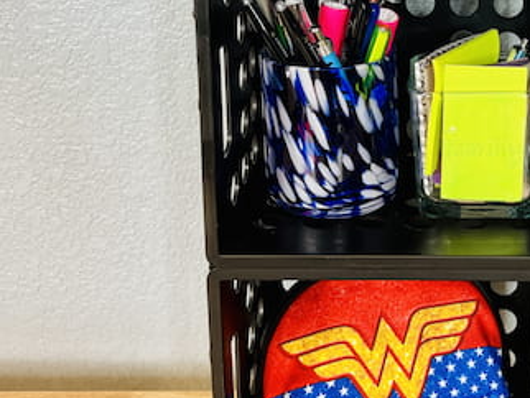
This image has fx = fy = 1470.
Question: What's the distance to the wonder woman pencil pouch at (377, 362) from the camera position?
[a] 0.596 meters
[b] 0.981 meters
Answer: b

